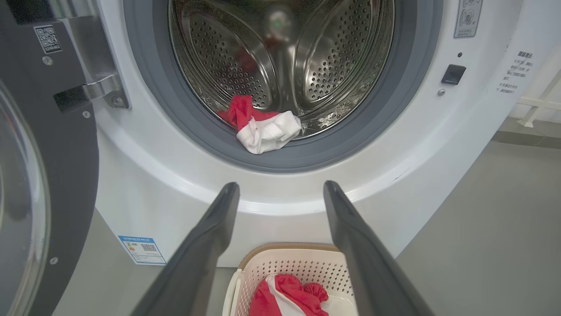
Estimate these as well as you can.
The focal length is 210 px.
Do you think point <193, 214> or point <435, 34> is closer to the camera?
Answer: point <435, 34>
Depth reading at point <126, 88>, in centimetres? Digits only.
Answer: 25
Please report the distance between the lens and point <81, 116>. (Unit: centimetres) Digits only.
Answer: 20
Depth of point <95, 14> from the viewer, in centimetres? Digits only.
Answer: 20
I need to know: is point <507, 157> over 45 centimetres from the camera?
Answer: yes
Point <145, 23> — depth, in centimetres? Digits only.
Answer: 21
